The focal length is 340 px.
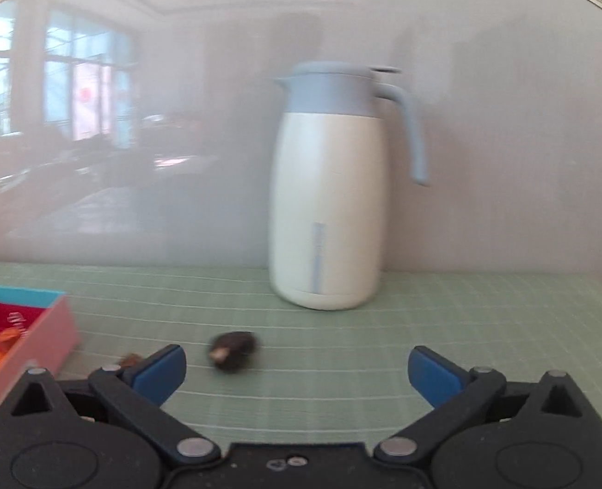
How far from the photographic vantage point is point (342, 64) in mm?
292

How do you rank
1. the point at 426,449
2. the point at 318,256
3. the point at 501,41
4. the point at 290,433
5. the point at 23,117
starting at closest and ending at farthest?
the point at 426,449 < the point at 290,433 < the point at 318,256 < the point at 501,41 < the point at 23,117

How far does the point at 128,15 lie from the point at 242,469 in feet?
1.75

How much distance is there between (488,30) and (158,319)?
0.56 meters

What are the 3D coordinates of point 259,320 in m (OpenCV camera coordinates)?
(-0.042, 0.077, 0.342)

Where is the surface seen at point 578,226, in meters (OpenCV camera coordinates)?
(0.470, -0.040, 0.444)

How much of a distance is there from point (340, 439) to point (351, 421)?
0.02 m

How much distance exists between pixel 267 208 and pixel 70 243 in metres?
0.33

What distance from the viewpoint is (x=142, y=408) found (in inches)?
2.54

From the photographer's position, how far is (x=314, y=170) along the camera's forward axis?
12.65 inches

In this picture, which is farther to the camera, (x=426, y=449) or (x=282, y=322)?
(x=282, y=322)

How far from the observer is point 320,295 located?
1.146ft

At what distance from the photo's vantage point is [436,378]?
10.1cm

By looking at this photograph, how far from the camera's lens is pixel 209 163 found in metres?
0.44

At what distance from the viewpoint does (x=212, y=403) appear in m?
0.23

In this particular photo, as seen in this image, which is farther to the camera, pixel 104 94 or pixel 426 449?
pixel 104 94

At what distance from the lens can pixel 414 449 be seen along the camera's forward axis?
5.3cm
